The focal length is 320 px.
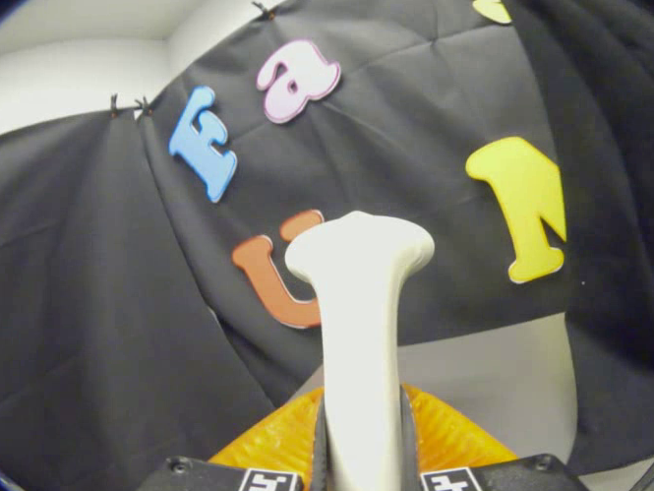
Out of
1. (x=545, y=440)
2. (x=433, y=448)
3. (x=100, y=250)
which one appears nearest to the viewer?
(x=433, y=448)

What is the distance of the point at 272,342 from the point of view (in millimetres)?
840

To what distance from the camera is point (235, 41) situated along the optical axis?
2.156 feet

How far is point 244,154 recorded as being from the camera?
72.0 cm

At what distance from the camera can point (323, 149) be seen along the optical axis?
66.4 centimetres

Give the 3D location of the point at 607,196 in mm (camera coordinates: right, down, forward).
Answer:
(200, -46, 159)

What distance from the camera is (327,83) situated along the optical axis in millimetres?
609

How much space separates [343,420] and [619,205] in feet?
0.774

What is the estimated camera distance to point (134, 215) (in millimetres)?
749

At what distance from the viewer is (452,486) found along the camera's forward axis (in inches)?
1.96

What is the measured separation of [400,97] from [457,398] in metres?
0.613

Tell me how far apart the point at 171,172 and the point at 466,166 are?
2.481 feet

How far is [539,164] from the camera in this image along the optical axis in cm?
46.6

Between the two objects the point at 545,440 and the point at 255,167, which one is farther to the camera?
the point at 255,167

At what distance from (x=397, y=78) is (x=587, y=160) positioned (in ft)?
1.678

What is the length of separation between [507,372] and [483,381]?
0.109 feet

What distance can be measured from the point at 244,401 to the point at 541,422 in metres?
0.793

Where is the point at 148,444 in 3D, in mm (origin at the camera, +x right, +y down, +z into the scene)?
(-460, 527, 512)

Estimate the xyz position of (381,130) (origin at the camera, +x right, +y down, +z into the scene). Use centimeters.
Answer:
(10.4, -27.3, 60.7)

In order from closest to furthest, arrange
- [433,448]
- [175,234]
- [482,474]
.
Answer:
1. [482,474]
2. [433,448]
3. [175,234]

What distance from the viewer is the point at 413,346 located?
0.466 metres

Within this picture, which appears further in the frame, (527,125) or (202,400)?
(202,400)

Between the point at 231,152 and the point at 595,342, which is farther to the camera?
the point at 231,152
